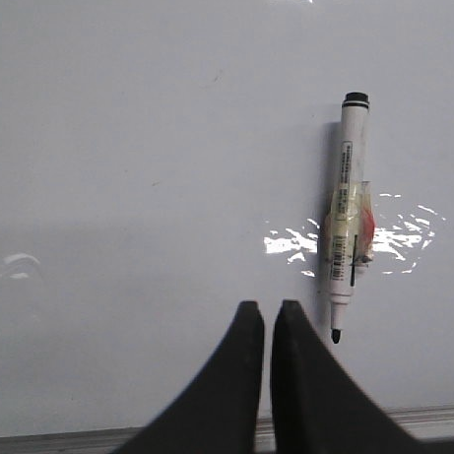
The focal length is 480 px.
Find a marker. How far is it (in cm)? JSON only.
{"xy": [345, 217], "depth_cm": 26.3}
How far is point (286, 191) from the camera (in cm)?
28.5
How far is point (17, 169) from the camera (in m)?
0.272
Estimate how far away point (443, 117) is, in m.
0.298
